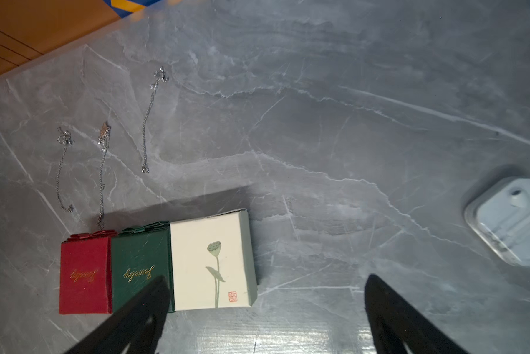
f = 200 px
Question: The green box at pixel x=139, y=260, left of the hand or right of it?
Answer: left

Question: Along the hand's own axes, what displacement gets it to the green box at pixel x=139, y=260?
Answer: left by 151 mm, down by 104 mm, forward by 103 mm

